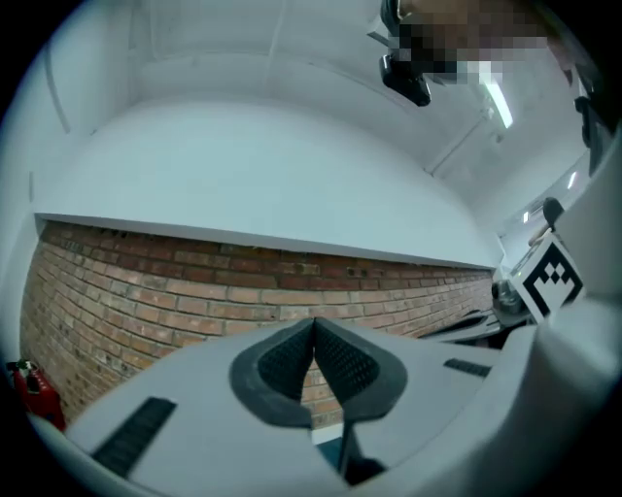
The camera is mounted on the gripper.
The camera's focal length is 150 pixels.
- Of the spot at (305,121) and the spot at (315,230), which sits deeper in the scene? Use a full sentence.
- Between the spot at (305,121) and the spot at (315,230), the greater distance from the camera belongs to the spot at (305,121).
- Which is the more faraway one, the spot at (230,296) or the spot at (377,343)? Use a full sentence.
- Of the pair the spot at (230,296) and the spot at (377,343), the one farther out is the spot at (230,296).
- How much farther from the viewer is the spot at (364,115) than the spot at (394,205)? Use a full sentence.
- From the viewpoint, the spot at (364,115) is farther than the spot at (394,205) by approximately 498 mm.
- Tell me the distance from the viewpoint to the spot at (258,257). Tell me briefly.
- The scene depth at the spot at (258,257) is 550 mm.
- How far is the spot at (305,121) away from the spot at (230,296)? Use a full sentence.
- A straight line from the spot at (305,121) to the spot at (230,296) would be 1353 mm long.
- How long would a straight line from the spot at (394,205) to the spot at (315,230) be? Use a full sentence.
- The 3D distance between the spot at (394,205) and the spot at (315,230) comes to 592 mm.
